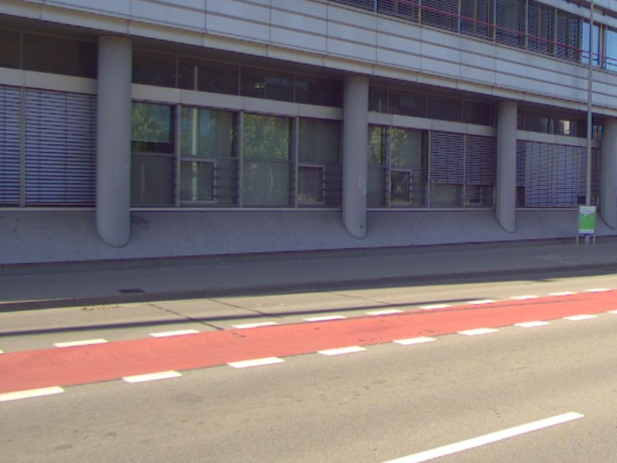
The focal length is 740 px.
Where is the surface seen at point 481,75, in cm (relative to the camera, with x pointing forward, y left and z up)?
(2007, -481, 419)

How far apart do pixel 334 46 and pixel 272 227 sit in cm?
427

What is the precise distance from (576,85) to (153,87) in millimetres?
13713

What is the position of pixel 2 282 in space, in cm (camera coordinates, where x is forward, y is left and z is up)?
(1285, 477, -76)

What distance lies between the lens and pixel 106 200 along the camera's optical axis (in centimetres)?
1500

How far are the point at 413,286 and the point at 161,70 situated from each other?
7124 mm

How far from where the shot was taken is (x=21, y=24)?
14599 mm

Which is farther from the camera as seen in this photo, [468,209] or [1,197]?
[468,209]

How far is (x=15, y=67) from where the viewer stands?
14.5 m

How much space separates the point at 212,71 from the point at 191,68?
44 cm

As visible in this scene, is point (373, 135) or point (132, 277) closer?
point (132, 277)

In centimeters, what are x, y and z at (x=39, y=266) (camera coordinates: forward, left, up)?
(1424, 468, -58)

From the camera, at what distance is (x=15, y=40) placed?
1471cm

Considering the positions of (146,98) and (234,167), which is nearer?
(146,98)

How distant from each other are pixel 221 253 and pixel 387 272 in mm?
3627

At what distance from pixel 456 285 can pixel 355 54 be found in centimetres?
649

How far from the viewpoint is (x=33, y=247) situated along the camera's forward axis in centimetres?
1427

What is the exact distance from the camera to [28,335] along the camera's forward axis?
29.8 ft

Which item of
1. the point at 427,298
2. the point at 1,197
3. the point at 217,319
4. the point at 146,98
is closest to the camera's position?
the point at 217,319

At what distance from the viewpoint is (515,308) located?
10591mm

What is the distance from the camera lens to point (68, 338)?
28.8ft

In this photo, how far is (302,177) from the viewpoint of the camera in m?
18.5

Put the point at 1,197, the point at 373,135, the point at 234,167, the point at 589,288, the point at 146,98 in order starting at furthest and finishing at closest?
the point at 373,135 > the point at 234,167 > the point at 146,98 > the point at 1,197 > the point at 589,288
